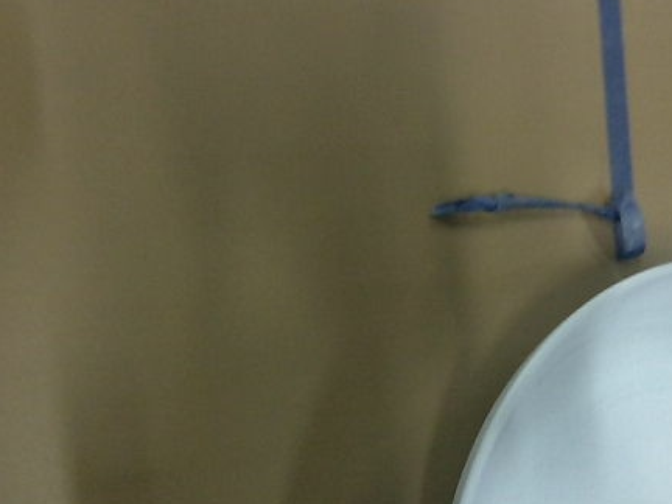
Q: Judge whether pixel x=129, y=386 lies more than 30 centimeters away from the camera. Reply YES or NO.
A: NO
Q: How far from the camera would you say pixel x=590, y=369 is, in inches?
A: 8.8 inches
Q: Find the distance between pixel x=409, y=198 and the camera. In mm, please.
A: 213 millimeters
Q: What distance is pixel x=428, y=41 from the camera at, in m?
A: 0.220 meters
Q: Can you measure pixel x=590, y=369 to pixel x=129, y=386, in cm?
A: 13.9 centimeters
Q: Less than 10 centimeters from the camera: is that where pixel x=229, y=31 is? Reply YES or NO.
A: NO
